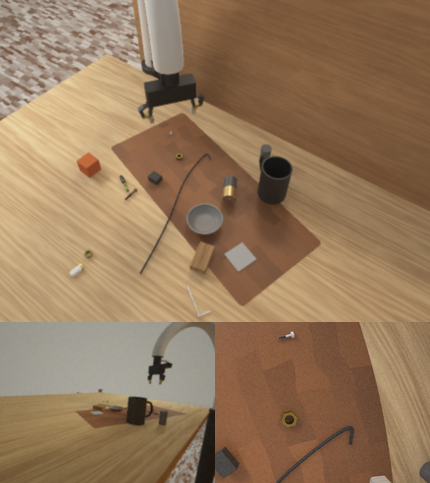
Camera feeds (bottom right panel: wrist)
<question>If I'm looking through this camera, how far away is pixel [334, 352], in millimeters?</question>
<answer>240 mm.</answer>
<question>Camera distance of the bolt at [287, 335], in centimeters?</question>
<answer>22.2 cm.</answer>
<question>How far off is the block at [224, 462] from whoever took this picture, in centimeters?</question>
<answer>22.0 cm.</answer>
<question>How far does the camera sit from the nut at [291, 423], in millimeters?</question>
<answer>238 mm.</answer>
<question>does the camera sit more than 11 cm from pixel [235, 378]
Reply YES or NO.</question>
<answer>YES.</answer>
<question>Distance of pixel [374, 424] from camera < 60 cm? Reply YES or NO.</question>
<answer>YES.</answer>
